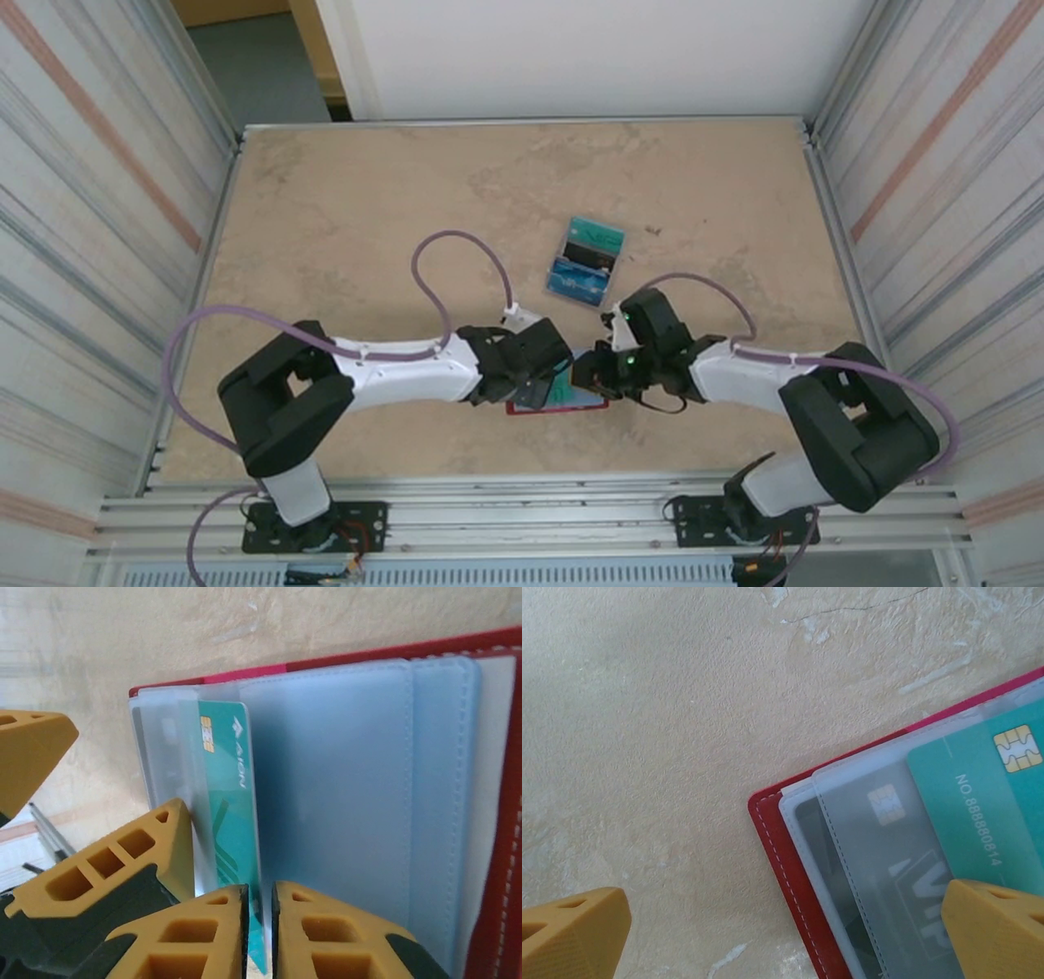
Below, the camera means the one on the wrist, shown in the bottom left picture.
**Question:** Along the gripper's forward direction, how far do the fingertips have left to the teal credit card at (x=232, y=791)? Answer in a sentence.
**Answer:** In the pointing direction, the distance still to close between the jaws and the teal credit card at (x=232, y=791) is 1.8cm.

